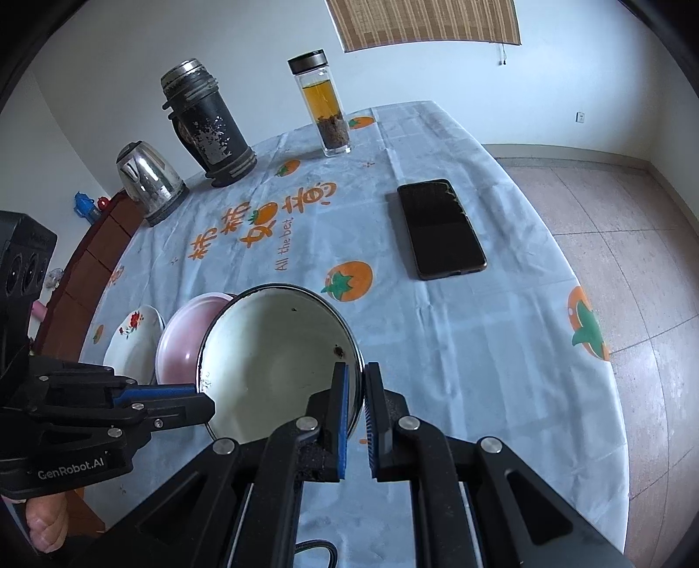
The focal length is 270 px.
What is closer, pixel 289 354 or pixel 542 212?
pixel 289 354

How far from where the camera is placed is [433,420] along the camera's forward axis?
0.639 feet

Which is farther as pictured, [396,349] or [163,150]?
[163,150]

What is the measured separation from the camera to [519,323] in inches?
8.49

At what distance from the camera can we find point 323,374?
0.162 metres

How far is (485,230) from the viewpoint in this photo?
282mm

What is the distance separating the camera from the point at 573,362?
0.178 m

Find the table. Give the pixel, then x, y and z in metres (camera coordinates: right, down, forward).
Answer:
(501, 349), at (0.132, 0.043, 0.209)

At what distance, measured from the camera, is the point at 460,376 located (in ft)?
0.682

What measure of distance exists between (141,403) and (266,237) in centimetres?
31.7

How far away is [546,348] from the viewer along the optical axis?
0.639 ft

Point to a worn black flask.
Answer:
(206, 126)

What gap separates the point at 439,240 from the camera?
28.2 centimetres

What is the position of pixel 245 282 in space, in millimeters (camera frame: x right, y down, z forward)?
(-143, -24, 338)

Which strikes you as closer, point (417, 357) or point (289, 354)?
point (289, 354)

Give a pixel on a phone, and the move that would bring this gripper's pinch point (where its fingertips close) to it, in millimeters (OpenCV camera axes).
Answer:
(440, 229), offset (101, -118, 161)

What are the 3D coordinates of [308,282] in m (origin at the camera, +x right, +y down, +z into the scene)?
(-0.050, -0.020, 0.304)

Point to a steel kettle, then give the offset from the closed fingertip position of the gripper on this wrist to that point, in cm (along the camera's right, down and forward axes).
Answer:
(148, 180), offset (-55.1, -36.0, 38.5)

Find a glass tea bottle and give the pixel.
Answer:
(326, 110)

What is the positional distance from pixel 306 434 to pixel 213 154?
0.621 meters

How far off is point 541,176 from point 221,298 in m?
2.146

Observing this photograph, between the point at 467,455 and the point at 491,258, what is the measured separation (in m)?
0.242
